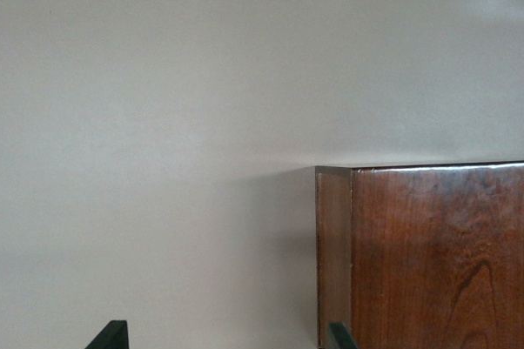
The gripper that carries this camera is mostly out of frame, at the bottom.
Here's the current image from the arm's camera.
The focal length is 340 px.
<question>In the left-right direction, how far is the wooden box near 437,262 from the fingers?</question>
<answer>The left/right displacement of the wooden box near 437,262 relative to the tool tip is 23.2 cm to the right.</answer>
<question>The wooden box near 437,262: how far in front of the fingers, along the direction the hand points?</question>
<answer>Along the tool axis, the wooden box near 437,262 sits beyond the tool tip by 22.8 cm.</answer>
